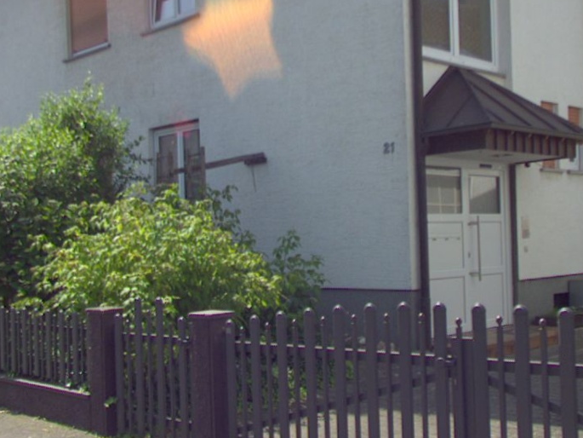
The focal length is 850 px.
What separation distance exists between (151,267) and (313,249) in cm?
383

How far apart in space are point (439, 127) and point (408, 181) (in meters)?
0.67

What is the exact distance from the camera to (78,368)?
22.4 feet

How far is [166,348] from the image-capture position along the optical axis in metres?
6.76

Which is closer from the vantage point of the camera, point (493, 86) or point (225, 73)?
point (493, 86)

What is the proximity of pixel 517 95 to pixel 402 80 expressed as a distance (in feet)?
6.37

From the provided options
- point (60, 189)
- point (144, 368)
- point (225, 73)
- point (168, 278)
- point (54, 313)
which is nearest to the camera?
point (144, 368)

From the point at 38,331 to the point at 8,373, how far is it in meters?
0.80

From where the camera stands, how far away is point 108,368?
21.3ft

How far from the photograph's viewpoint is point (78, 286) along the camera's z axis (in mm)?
7119

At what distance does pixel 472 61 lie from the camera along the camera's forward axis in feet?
36.4

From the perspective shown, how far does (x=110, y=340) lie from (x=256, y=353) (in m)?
1.59

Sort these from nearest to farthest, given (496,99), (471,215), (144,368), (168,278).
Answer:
(144,368) → (168,278) → (496,99) → (471,215)

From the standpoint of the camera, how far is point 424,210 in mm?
9634

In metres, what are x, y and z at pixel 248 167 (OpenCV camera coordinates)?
(-0.57, -0.66, 11.36)

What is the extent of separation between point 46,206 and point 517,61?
6478 millimetres

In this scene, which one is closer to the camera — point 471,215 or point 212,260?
point 212,260

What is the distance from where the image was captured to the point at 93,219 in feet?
27.7

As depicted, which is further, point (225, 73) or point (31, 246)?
point (225, 73)

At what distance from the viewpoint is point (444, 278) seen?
33.9 feet

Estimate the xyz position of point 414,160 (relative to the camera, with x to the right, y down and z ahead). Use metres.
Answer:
(1.37, -0.63, 9.71)

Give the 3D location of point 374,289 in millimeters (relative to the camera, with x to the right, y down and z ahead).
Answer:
(957, 794, 9921)

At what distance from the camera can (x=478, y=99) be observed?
9.63 metres
